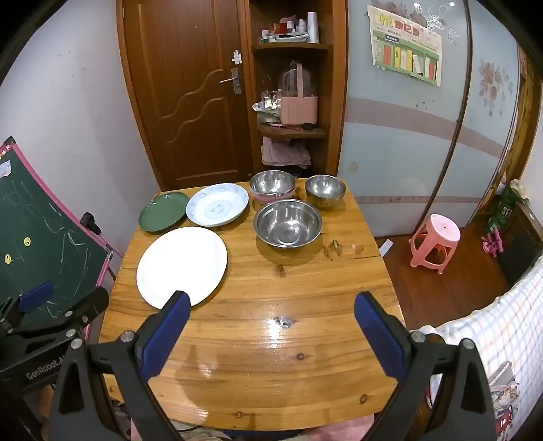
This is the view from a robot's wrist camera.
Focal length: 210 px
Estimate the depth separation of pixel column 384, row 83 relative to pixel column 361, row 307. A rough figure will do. ~50cm
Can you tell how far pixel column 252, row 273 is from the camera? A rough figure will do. ~43cm
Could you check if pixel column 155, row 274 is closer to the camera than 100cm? Yes
